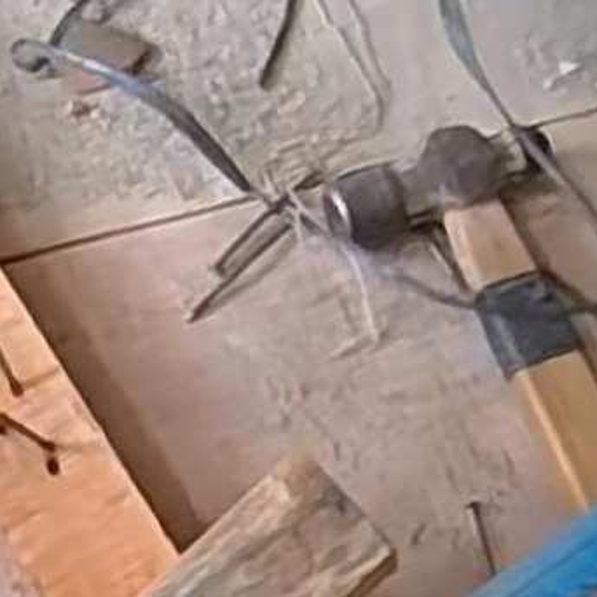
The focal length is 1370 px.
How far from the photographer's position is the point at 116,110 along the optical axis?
2.271 ft

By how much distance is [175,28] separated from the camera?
0.717 metres

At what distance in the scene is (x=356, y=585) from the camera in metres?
0.514

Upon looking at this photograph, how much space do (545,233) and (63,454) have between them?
26.6 centimetres

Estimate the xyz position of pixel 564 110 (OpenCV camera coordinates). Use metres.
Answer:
(0.133, -0.094, 0.711)

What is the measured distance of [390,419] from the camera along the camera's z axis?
633 millimetres

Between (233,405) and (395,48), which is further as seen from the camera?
(395,48)

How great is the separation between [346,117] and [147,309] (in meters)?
0.146

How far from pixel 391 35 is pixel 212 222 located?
0.474 feet

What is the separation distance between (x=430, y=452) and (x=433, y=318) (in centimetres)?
6.8

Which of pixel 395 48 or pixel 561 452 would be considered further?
pixel 395 48

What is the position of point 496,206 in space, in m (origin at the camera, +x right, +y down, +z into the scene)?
(0.091, -0.042, 0.650)

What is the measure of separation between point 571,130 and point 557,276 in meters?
0.081

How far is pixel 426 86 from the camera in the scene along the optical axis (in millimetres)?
707

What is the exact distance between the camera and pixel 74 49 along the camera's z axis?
699mm

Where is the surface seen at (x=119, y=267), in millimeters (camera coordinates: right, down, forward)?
(-86, -15, 657)

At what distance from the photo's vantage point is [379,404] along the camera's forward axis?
636mm

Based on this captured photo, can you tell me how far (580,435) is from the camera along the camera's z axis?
0.606 meters

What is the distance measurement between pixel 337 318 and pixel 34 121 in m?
0.185

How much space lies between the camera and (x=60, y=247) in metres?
0.659
